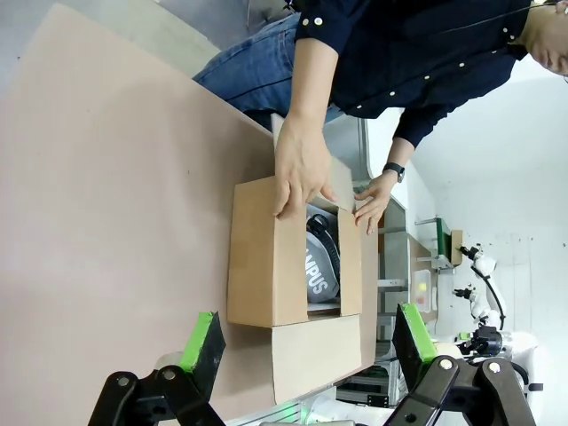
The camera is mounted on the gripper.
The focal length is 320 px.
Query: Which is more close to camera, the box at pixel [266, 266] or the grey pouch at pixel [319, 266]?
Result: the box
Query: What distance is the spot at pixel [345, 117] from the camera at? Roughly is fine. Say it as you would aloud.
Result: two hundred ten centimetres
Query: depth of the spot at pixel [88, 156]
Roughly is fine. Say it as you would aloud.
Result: thirty-seven centimetres
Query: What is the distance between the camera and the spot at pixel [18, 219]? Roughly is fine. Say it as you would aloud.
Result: twenty-eight centimetres
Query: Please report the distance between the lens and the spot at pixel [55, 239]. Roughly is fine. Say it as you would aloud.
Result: thirty-two centimetres
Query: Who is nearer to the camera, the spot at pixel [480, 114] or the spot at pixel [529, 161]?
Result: the spot at pixel [480, 114]
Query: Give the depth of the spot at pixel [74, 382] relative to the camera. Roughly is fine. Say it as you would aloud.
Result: thirty-one centimetres
